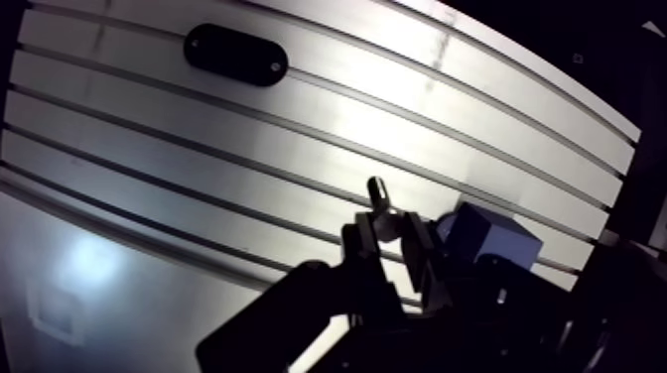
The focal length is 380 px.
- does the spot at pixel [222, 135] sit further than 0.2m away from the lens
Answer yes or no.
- Yes
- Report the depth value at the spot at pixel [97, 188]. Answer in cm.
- Around 37.6cm
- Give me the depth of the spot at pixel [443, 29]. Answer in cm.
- Around 35.2cm
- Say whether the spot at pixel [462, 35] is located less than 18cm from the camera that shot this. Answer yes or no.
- No
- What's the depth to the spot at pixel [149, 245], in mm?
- Around 397mm
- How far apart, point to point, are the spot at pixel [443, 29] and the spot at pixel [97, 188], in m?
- Around 0.410m
